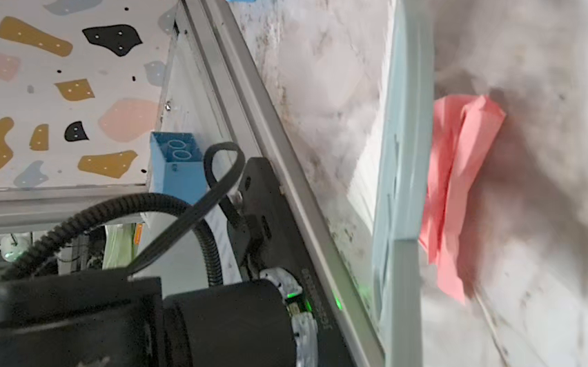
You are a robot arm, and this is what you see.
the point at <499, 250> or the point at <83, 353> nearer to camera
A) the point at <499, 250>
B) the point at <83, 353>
A
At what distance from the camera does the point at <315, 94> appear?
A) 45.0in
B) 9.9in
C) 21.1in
B
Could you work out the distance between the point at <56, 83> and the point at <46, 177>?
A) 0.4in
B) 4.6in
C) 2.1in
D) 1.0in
B
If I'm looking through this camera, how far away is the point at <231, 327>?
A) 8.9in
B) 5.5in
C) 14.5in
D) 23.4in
A
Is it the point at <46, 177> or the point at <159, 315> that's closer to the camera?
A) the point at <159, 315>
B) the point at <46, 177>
A
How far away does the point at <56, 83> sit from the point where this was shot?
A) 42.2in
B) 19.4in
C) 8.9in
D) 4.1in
B
